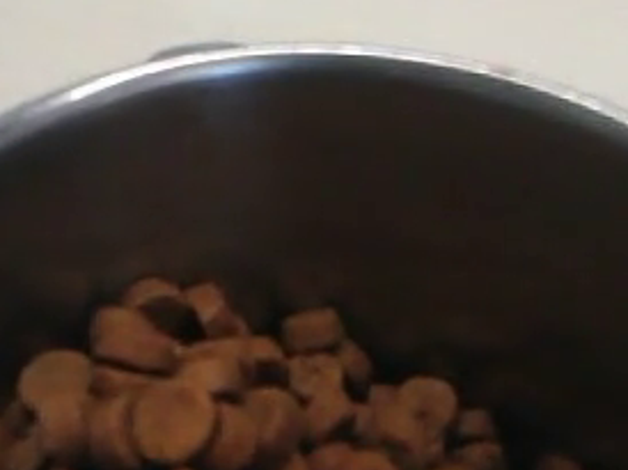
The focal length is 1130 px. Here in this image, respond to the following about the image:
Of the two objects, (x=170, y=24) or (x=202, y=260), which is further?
(x=170, y=24)

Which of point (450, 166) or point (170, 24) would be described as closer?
point (450, 166)

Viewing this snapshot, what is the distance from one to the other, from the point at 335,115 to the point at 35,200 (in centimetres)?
3.2

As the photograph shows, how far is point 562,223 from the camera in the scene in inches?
4.57

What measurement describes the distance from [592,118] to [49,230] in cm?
5.6

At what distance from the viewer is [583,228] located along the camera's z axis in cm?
11.5

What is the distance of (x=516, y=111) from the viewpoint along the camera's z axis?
11.4 centimetres

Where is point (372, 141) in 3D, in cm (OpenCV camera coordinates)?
(0.6, -1.0, 12.0)

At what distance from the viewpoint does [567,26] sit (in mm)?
471

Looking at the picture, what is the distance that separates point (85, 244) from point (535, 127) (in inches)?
1.90

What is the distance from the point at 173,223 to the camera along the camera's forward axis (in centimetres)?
12.3

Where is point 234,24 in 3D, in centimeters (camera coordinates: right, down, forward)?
(-3.3, -8.7, 46.3)

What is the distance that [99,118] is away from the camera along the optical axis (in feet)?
0.371

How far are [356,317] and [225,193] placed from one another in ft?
0.073

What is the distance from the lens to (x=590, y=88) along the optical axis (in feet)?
1.443

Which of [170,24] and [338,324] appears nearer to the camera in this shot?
[338,324]

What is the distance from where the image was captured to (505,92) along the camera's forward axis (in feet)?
0.374

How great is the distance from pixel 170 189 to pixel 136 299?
0.043 ft

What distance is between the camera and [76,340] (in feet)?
0.410

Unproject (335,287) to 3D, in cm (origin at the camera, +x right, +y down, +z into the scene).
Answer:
(0.2, 0.6, 13.1)
